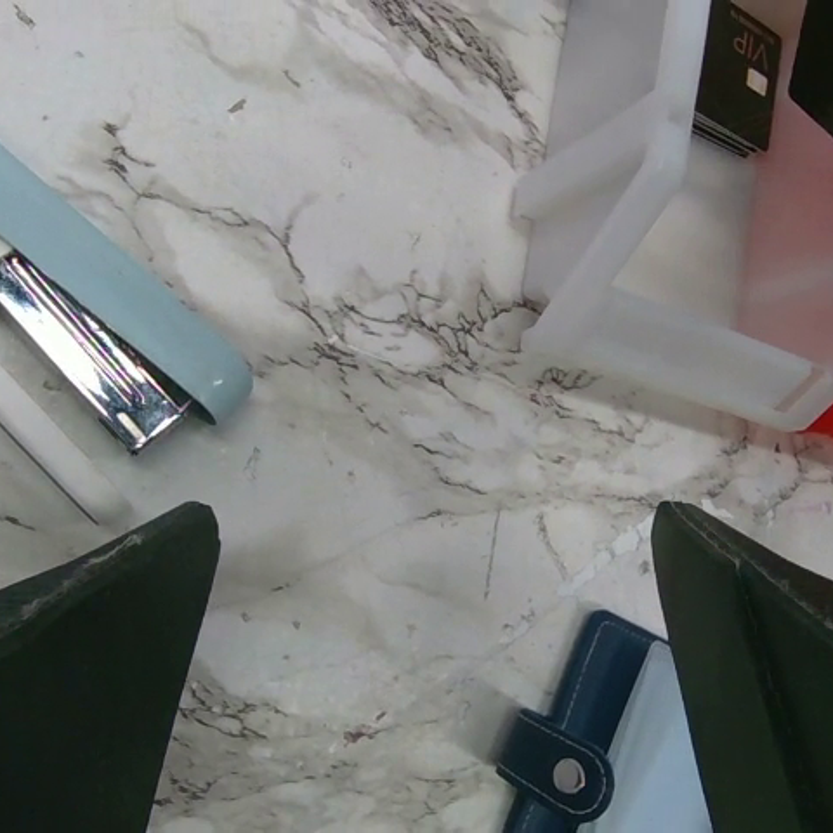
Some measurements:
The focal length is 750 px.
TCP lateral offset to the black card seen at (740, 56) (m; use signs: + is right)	+0.116
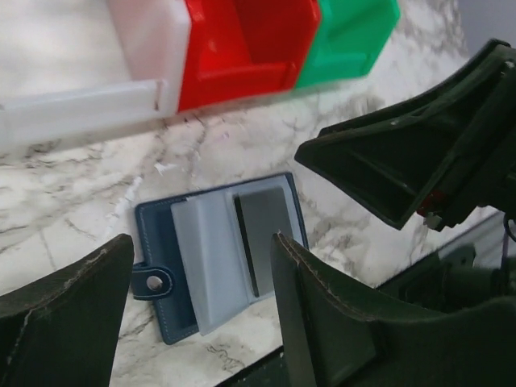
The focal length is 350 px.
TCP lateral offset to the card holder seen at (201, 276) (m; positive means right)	-0.006
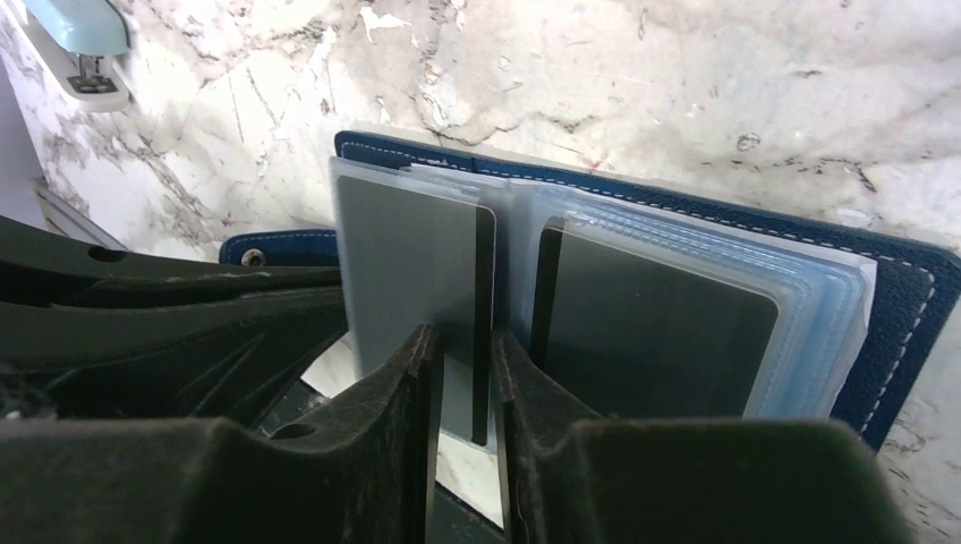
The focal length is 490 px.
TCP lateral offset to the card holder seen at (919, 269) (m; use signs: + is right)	+0.082
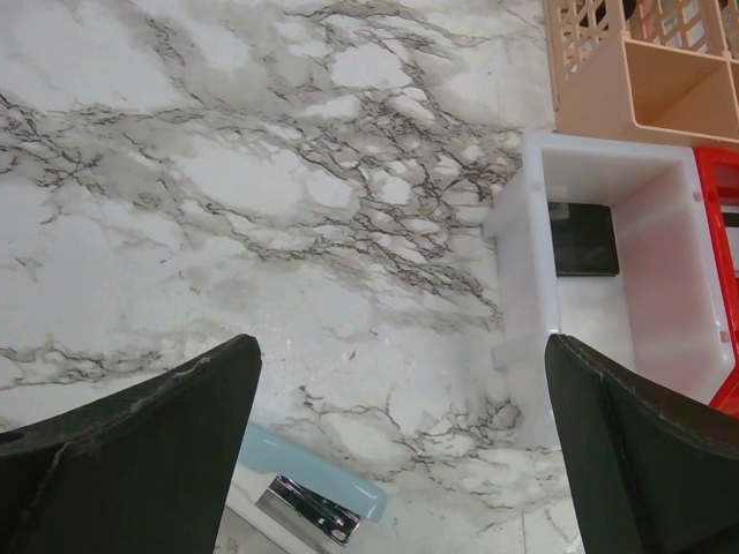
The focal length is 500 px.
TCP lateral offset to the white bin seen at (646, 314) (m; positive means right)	+0.161
